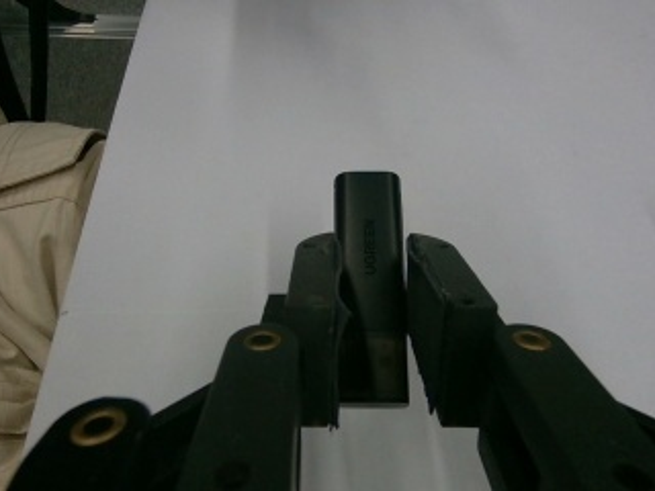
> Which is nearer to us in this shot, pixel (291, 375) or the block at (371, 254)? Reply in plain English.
Pixel (291, 375) is the nearer one.
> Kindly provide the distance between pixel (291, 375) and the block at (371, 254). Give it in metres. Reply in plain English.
Straight line: 0.038 m.
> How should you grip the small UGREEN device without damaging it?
Gently, by its long sides.
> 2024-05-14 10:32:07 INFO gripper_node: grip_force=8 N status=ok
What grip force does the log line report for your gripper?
The log line reports a grip force of 8 N.
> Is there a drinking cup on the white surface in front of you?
No, there's no cup.
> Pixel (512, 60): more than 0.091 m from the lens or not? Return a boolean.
true
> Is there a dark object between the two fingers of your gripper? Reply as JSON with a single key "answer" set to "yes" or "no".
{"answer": "yes"}
